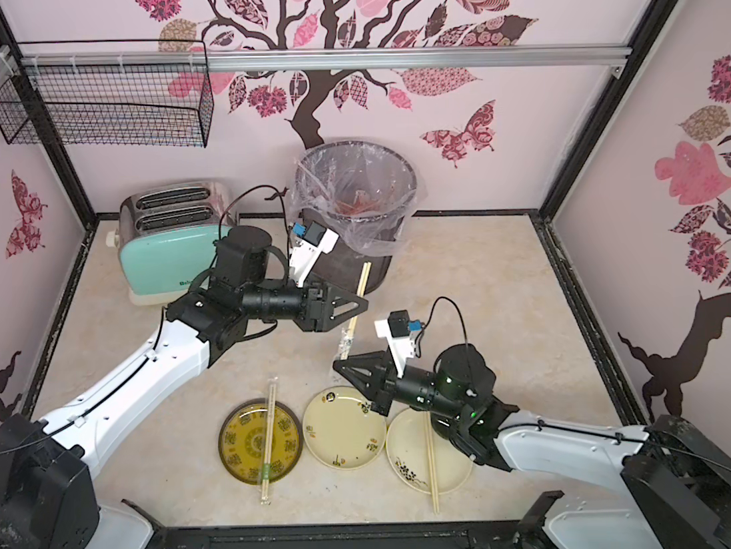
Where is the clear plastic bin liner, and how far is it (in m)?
(366, 191), 1.070 m
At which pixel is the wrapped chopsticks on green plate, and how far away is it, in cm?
(271, 411), 88.3 cm
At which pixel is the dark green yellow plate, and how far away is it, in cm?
(243, 431), 88.3 cm
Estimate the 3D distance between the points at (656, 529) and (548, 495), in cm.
24.4
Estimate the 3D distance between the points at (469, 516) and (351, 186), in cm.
66.6
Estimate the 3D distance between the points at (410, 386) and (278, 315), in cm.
22.5
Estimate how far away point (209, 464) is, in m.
0.846
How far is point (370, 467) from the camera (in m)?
0.837
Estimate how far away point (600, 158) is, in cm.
109.4
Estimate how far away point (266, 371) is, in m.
0.964
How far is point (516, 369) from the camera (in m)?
0.968
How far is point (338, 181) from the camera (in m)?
1.048
